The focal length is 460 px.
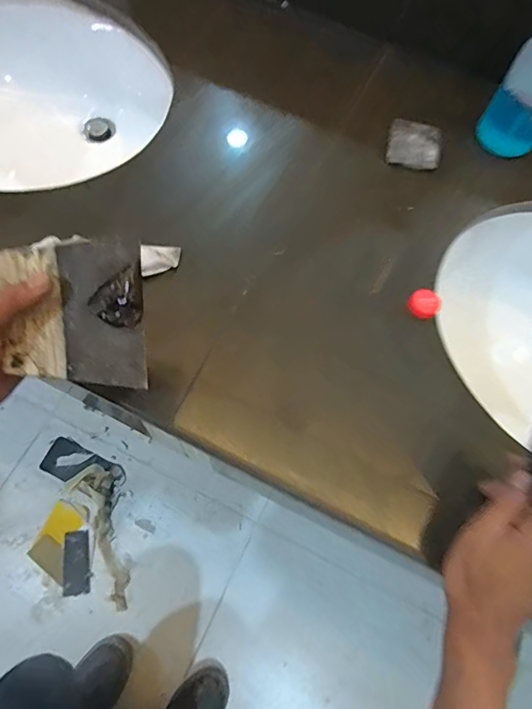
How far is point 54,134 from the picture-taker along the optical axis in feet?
2.52

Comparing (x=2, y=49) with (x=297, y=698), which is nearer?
(x=2, y=49)

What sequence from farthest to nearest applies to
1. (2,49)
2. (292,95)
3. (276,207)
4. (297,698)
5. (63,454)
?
(63,454) → (297,698) → (2,49) → (292,95) → (276,207)

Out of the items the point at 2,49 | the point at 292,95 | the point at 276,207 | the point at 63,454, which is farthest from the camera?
the point at 63,454

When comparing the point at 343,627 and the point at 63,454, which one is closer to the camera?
the point at 343,627

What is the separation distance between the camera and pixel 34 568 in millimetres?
1097

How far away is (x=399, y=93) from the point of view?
0.59 metres

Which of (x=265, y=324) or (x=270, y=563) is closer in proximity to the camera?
(x=265, y=324)

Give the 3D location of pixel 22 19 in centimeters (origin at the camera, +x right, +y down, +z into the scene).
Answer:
(-35.7, -49.1, 67.8)

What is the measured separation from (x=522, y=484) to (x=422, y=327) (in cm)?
18.8

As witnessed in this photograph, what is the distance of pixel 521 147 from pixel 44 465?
1.19 m

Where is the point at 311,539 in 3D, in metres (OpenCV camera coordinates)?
(0.112, 0.454, 1.132)

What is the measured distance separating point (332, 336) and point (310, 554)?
0.79 m

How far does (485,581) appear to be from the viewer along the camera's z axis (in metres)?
0.33

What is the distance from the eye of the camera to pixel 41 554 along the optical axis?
109.9cm

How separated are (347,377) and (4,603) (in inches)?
40.83

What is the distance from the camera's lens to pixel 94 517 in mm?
1129

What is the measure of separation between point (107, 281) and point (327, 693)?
109.2cm

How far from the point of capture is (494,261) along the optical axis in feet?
2.04

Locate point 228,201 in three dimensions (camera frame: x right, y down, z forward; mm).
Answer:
(-42, -173, 525)

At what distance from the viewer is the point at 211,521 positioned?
1153 millimetres

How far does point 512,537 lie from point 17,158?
85.1 centimetres

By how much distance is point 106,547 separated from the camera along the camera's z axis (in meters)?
1.11
